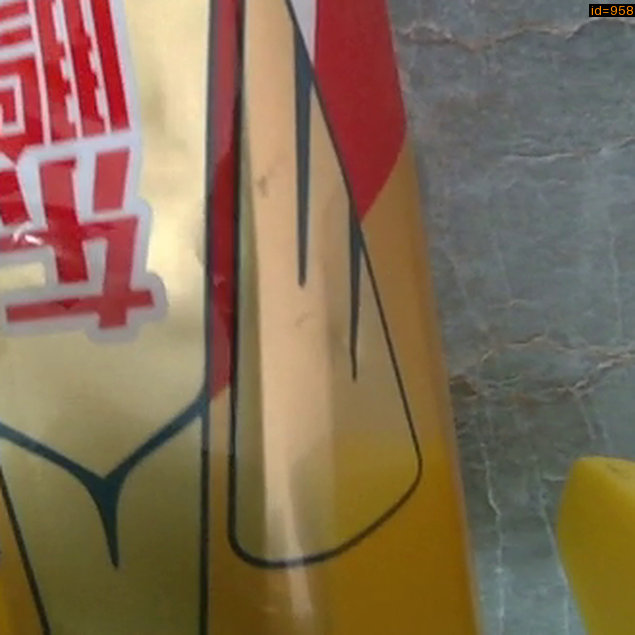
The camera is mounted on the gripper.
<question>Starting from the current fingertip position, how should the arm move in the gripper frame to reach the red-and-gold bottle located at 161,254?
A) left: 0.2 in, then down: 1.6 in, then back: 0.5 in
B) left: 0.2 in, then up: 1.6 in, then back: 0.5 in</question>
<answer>B) left: 0.2 in, then up: 1.6 in, then back: 0.5 in</answer>
